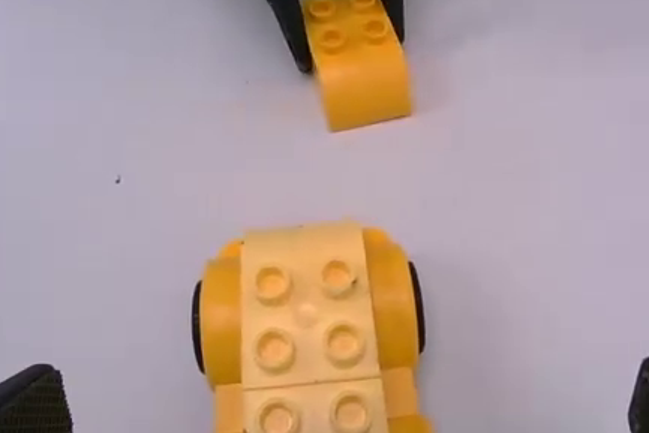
**How far are you from the car near (312, 375)? Measure from the fingertips. Give it in meters. Format: JSON**
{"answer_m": 0.040}

